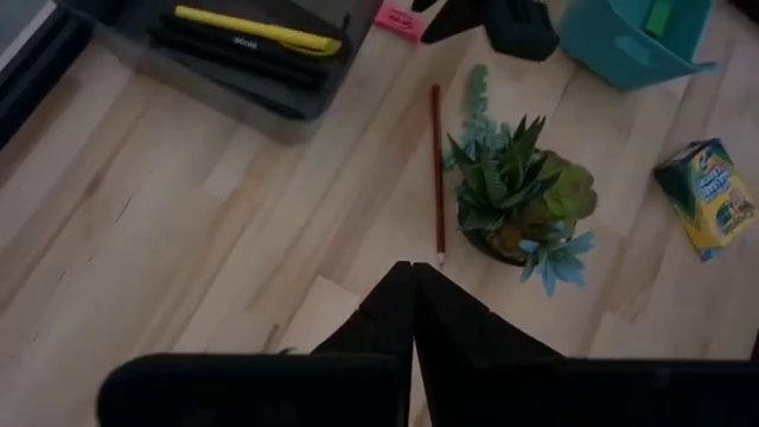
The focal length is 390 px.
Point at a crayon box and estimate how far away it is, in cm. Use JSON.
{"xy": [710, 195], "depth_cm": 40.5}
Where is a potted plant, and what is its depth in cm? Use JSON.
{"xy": [517, 195], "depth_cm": 26.4}
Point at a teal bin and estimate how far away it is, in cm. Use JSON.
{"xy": [618, 34], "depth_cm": 35.3}
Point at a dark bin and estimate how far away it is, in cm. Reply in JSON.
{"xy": [225, 65], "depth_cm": 32.5}
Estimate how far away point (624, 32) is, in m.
0.348
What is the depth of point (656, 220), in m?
0.418
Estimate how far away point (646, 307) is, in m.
0.403
